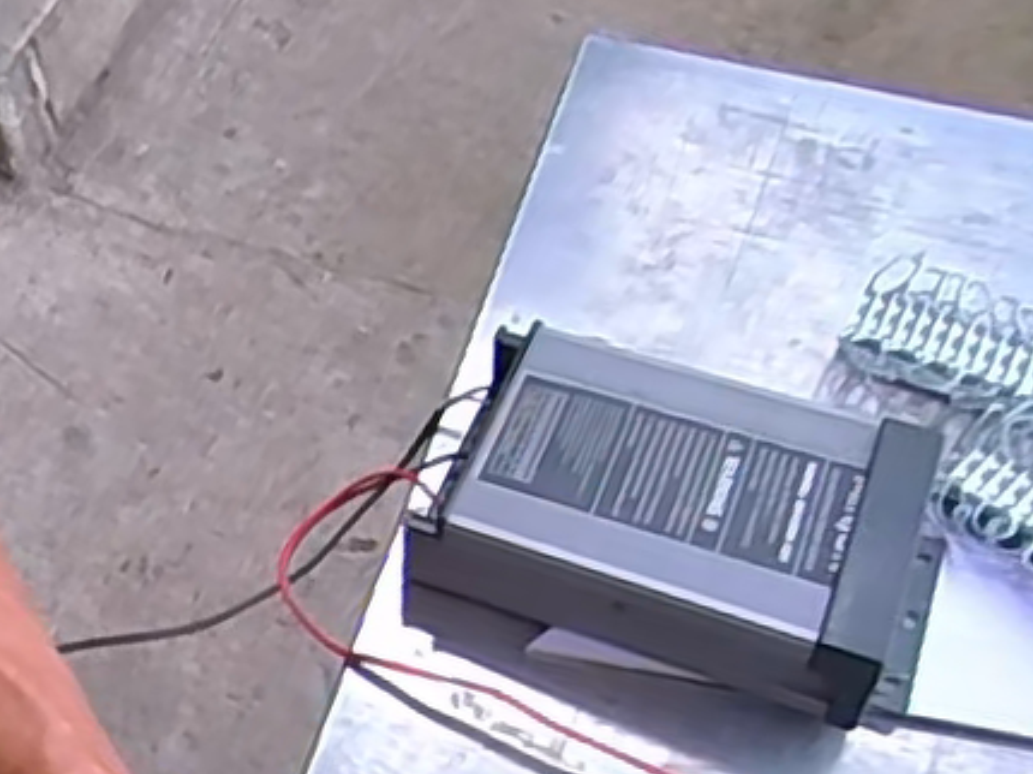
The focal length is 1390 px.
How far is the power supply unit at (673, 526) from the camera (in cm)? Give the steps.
Endpoints: (468, 437), (912, 588)
Physical size ≈ 18.0 cm
Size in the image = √((912 − 468)² + (588 − 437)²) = 469 px
Distance from the camera = focal length × physical size / size in the image = 1390 × 18.0 / 469 = 53.3 cm
